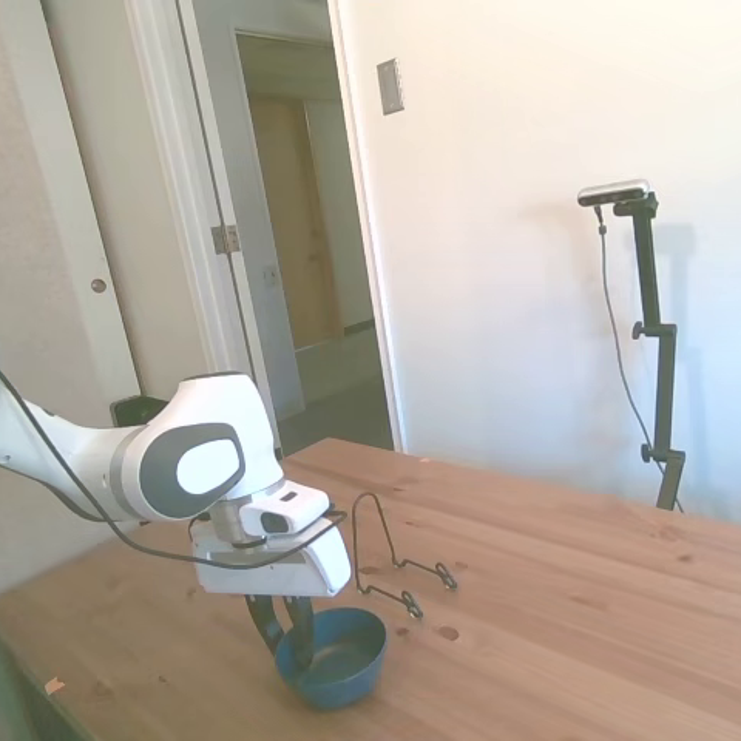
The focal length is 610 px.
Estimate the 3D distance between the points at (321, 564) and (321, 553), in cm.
1.1
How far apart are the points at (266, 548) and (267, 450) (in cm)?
10.9
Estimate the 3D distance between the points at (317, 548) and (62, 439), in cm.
27.0
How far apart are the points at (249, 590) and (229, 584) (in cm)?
2.8
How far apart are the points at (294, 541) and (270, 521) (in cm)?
3.2
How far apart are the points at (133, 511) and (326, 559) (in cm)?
19.2
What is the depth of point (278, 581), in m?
0.665
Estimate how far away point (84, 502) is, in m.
0.599
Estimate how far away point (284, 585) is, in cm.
66.2
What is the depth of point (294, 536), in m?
0.629
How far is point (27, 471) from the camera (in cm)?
56.7
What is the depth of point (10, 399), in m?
0.548
